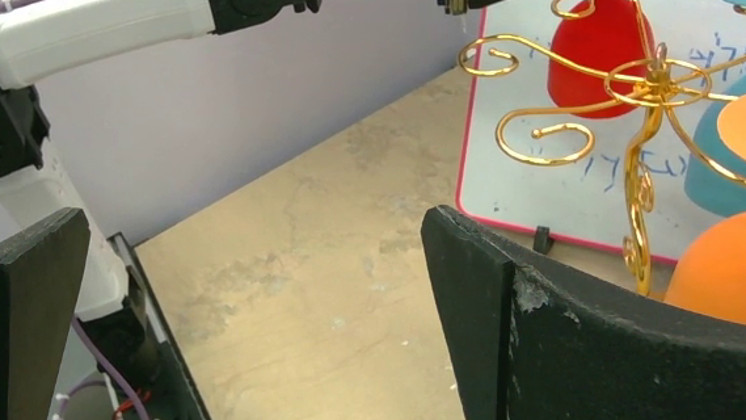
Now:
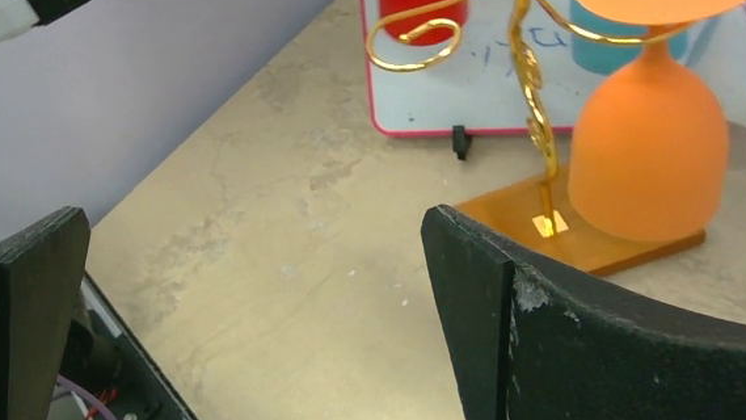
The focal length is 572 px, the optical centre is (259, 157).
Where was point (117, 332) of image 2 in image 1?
[162, 338]
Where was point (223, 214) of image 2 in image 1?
[288, 253]
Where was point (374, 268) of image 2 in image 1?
[428, 344]
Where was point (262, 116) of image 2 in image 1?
[346, 169]
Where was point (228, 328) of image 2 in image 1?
[271, 364]
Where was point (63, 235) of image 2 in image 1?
on the gripper
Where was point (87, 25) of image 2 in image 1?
[206, 46]
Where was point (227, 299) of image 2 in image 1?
[275, 336]
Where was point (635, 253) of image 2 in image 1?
hidden
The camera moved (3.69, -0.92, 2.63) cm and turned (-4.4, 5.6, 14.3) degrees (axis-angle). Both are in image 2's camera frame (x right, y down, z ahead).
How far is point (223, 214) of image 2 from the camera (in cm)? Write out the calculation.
Same point in image 1: (288, 253)
Lens distortion: small
Corrected for the turn = (288, 253) rotated by (4.4, -5.6, -14.3) degrees = (250, 206)
Shift in x = 250 - 223 = 27 px
Pixels from centre = 250 - 259 = -9 px
Depth = (focal length * move right - pixels from centre * move ahead) / shift = (572 * 3.69 - (-9) * 2.63) / 27 = (2110.68 - (-23.67)) / 27 = 2134.35 / 27 = 79.0 cm
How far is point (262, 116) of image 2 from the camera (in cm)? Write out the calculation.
Same point in image 1: (346, 169)
Lens distortion: small
Corrected for the turn = (346, 169) rotated by (4.4, -5.6, -14.3) degrees = (285, 111)
Shift in x = 285 - 262 = 23 px
Pixels from centre = 285 - 259 = 26 px
Depth = (focal length * move right - pixels from centre * move ahead) / shift = (572 * 3.69 - 26 * 2.63) / 23 = (2110.68 - 68.38) / 23 = 2042.3 / 23 = 88.8 cm
